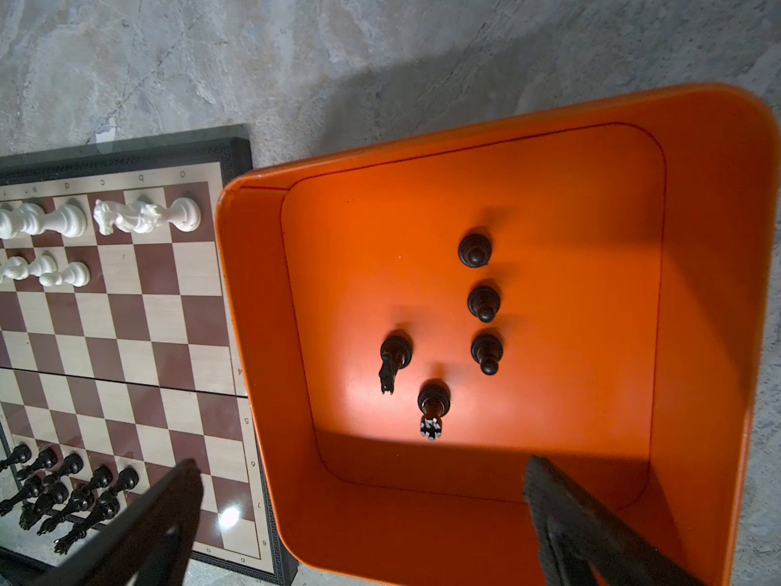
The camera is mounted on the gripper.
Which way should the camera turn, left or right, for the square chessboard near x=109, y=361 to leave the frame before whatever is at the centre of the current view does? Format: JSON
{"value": "right"}
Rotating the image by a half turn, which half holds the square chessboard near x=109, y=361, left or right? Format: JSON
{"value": "right"}
